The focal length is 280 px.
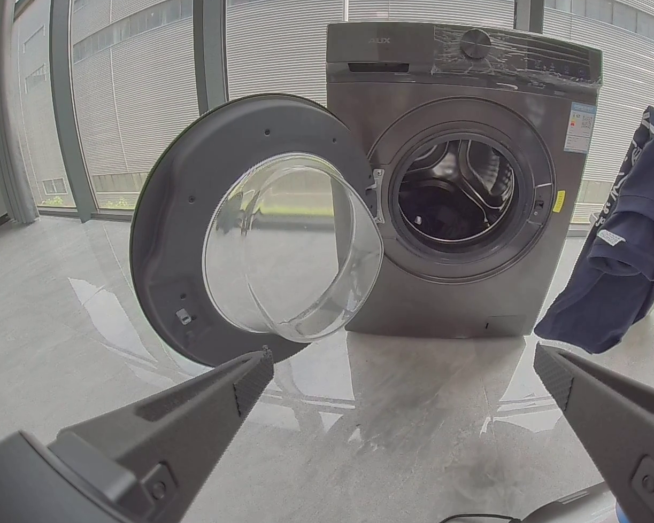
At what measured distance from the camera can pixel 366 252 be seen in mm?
479

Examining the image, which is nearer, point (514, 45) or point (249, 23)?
point (514, 45)

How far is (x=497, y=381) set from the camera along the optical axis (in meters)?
0.652

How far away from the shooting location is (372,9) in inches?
35.93

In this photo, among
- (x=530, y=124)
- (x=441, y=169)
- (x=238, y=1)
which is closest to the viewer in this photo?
(x=530, y=124)

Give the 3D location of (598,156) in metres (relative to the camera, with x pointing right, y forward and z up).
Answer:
(1.392, 0.923, 0.511)

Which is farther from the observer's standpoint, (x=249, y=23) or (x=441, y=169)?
(x=249, y=23)

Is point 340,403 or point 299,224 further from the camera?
point 340,403

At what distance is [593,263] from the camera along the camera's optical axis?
11.63 inches

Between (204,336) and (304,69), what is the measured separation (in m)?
1.268

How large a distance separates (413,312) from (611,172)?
4.667ft

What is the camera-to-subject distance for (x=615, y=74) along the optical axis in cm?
65.9

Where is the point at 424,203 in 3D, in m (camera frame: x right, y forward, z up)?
(0.280, 0.758, 0.166)

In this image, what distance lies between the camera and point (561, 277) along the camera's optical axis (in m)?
0.923

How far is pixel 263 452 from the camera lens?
61.1cm

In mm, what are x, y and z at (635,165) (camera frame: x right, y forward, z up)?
(412, 211, 116)

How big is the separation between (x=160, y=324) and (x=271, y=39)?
1365 mm

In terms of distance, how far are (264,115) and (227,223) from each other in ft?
0.479

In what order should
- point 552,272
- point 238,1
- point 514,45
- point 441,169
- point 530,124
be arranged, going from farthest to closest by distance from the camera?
point 238,1 > point 441,169 > point 552,272 > point 530,124 > point 514,45

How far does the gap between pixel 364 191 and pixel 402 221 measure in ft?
0.486

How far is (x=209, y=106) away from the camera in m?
1.217

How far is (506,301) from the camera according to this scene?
2.183ft

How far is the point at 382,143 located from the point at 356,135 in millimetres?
57
